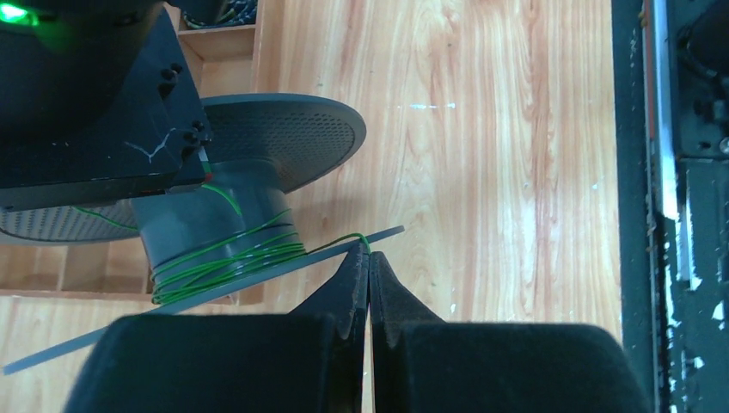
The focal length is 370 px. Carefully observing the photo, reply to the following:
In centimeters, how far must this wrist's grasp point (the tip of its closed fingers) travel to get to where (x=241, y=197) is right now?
7.5

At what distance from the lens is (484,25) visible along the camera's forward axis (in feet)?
1.209

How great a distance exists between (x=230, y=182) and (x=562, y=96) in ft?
1.021

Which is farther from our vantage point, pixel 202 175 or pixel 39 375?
pixel 39 375

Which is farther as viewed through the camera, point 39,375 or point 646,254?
point 39,375

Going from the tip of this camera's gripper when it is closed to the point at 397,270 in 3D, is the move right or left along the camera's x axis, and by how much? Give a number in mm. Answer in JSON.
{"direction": "right", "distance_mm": 25}

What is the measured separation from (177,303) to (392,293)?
4.94 inches

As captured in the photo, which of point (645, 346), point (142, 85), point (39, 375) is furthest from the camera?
point (39, 375)

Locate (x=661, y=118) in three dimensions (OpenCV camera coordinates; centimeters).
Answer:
(26.1, -8.3, 33.0)

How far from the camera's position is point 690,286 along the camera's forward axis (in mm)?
302

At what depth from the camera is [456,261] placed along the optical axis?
33.2 cm

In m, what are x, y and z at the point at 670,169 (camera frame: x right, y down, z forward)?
(0.263, -0.035, 0.321)

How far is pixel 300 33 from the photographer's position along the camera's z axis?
1.304 ft

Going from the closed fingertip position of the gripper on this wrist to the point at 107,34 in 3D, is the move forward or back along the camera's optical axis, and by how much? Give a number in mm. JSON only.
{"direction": "back", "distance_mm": 91}

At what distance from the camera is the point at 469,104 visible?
0.356 metres

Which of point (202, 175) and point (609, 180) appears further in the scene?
point (609, 180)

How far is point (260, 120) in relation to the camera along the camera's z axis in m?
0.164

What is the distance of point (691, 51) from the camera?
321mm

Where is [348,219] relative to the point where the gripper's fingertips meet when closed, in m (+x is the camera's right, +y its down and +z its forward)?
(-0.021, -0.010, 0.204)

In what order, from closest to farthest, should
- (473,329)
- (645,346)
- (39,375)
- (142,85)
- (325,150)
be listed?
1. (473,329)
2. (142,85)
3. (325,150)
4. (645,346)
5. (39,375)

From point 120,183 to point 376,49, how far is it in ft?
1.113

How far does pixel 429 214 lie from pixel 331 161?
135 mm

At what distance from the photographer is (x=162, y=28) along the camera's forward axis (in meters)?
0.113

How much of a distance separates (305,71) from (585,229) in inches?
12.21

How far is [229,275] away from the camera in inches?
6.89

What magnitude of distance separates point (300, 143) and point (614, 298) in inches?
11.32

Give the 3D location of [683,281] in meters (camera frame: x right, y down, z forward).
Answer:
(0.259, 0.059, 0.304)
